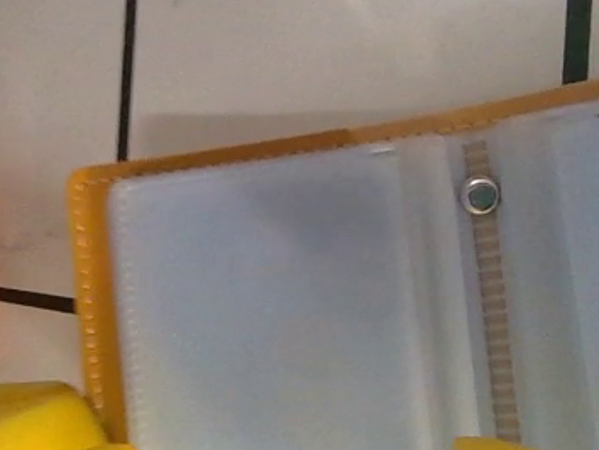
The spot at pixel (549, 435) is at a depth of 10 cm.
Measured point to point, the spot at pixel (14, 181) and the spot at pixel (481, 356) are 13 cm apart.
The straight-line distance between the spot at pixel (549, 435) and the spot at pixel (71, 408) is 8 cm.
From where the picture was taken, the spot at pixel (117, 269) is about 14 cm away.
Of the spot at pixel (142, 432) and the spot at pixel (481, 356), the camera is closer to the spot at pixel (481, 356).
The direct distance between the spot at pixel (413, 183) and the spot at pixel (142, 432) works out to 7 cm.
Comparing the spot at pixel (14, 181) and the spot at pixel (71, 408), the smaller distance from the camera belongs to the spot at pixel (71, 408).
In camera coordinates, the spot at pixel (413, 183) has a depth of 12 cm.
